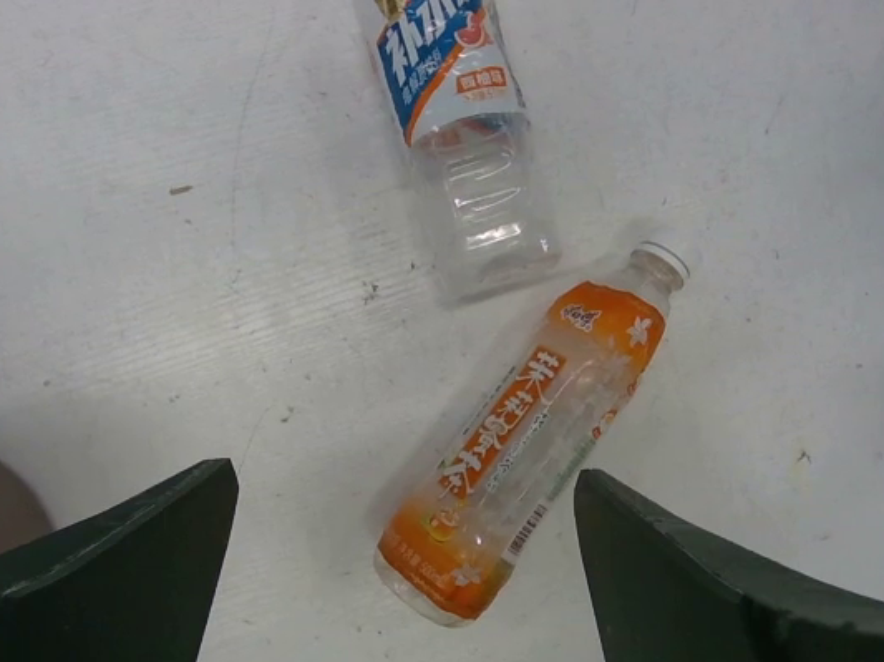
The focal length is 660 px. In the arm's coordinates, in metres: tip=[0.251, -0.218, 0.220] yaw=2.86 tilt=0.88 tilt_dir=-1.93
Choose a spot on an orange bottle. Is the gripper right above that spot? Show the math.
Orange bottle: pixel (455, 538)
Spot straight below the gripper: (384, 432)
Error right in the image: about 0.031 m
Error up in the image: about -0.045 m
Image right, in the arm's axes = (cos(yaw), sin(yaw)) = (cos(2.86), sin(2.86)) = (-0.961, 0.278)
Image up, in the arm's axes = (-sin(yaw), cos(yaw)) = (-0.278, -0.961)
Move = error right * image right + error up * image up = 0.031 * (-0.961, 0.278) + (-0.045) * (-0.278, -0.961) = (-0.017, 0.052) m
Target = tip + move = (0.251, -0.218) + (-0.017, 0.052) = (0.234, -0.166) m
Length of the move = sqrt((-0.017)^2 + 0.052^2) = 0.055 m
Lined up (within 0.02 m)? 0.055 >= 0.02, so no
